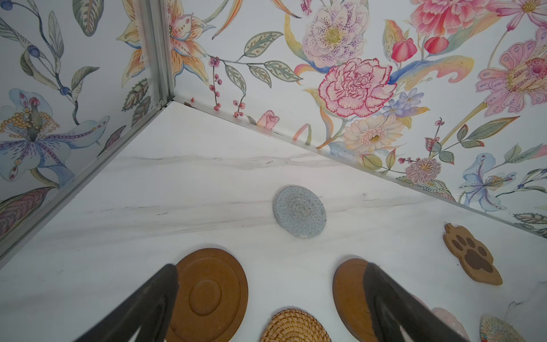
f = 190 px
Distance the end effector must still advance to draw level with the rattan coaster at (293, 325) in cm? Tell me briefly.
7.8 centimetres or so.
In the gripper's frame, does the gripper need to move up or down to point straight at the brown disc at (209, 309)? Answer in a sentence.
Move the gripper down.
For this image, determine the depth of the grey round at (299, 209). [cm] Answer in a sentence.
I'd estimate 37.8 centimetres.
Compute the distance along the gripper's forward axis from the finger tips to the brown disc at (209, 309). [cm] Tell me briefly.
Something like 8.0 centimetres.
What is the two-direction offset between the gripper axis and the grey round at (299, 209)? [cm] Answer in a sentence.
Move 6.0 centimetres right and 15.3 centimetres down.
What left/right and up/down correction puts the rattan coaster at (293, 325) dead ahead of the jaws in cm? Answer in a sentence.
Correction is 3.3 centimetres right and 20.6 centimetres down.
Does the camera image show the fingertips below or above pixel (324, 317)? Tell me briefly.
In the camera image, the fingertips are above pixel (324, 317).
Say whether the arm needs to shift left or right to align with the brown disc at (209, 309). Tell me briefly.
Left for the brown disc at (209, 309).
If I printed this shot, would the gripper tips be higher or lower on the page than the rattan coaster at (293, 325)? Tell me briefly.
The gripper tips are higher in the shot.
